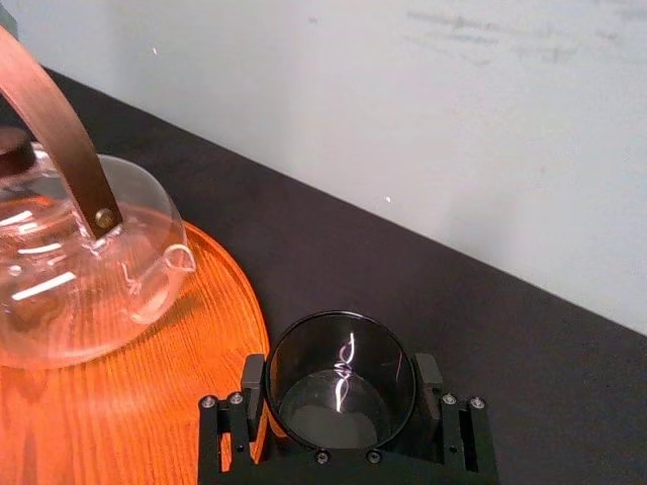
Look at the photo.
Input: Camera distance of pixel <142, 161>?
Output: 41.6 centimeters
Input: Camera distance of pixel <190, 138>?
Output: 45.2 centimeters
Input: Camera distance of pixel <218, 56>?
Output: 37.6 centimeters
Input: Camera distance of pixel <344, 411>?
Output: 20.3 centimeters
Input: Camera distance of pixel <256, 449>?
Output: 19.3 centimeters
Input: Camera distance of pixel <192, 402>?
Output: 22.7 centimeters
